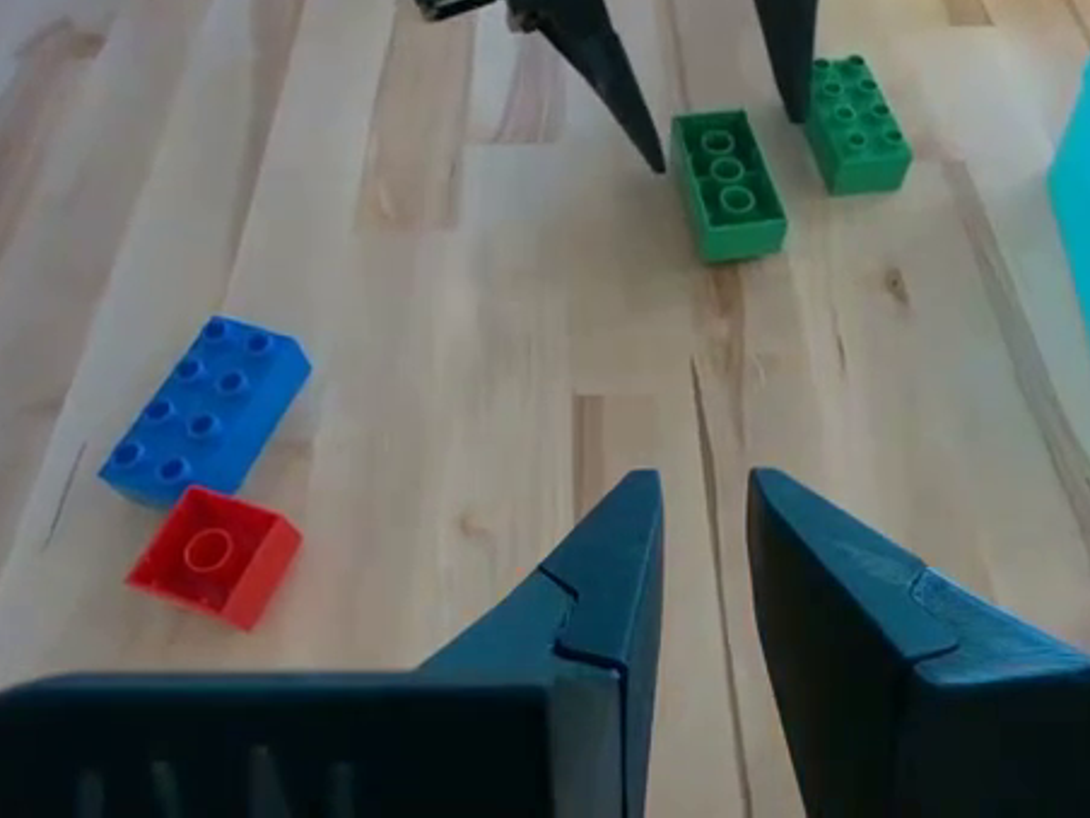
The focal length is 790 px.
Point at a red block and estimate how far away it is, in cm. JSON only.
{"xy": [220, 553], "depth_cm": 22.8}
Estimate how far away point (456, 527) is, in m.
0.251
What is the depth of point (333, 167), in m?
0.334
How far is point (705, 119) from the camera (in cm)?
32.3
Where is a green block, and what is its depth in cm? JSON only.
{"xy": [734, 206], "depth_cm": 30.7}
